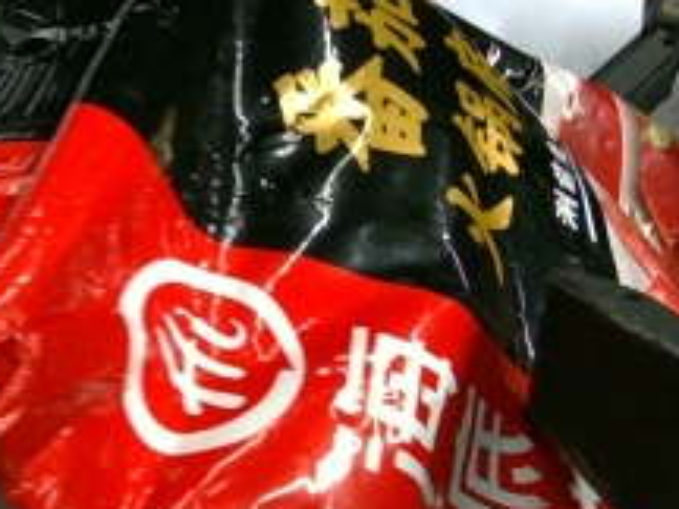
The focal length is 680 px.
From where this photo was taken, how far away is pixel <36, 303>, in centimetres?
Around 6.4 cm.
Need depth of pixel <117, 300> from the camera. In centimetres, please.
It's roughly 7.1 cm from the lens.
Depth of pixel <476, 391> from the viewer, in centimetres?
Around 8.8 cm.
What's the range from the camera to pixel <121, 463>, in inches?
Maybe 2.6 in.
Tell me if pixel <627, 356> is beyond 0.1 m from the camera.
no
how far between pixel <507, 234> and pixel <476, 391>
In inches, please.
Looks like 1.0 in.
